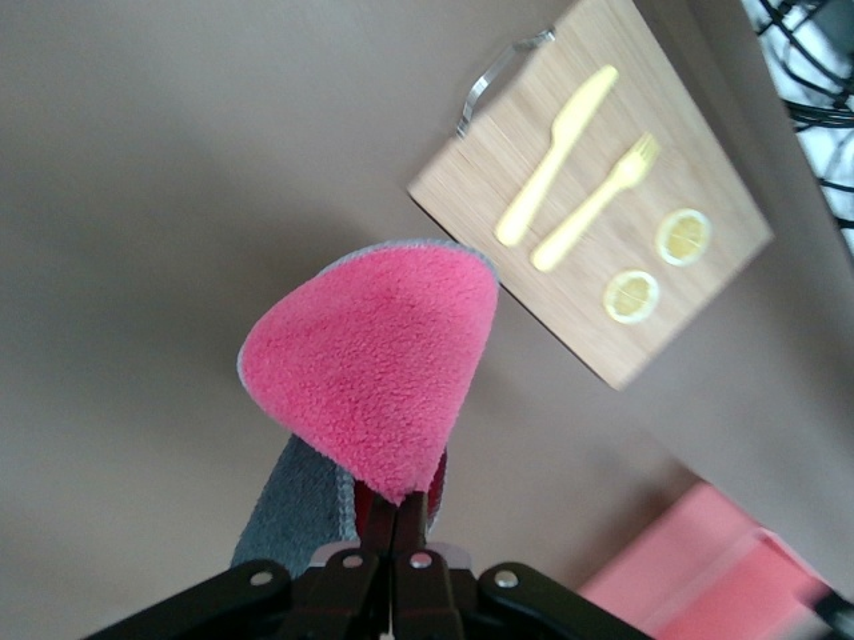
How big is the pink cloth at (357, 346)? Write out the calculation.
Physical size ≈ 7.5 cm
Edge pixels: (269, 312), (468, 390)
Apparent size = √((468 − 269)² + (390 − 312)²) = 214 px
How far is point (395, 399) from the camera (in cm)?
15.7
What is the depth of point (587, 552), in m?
0.71
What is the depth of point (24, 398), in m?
0.44
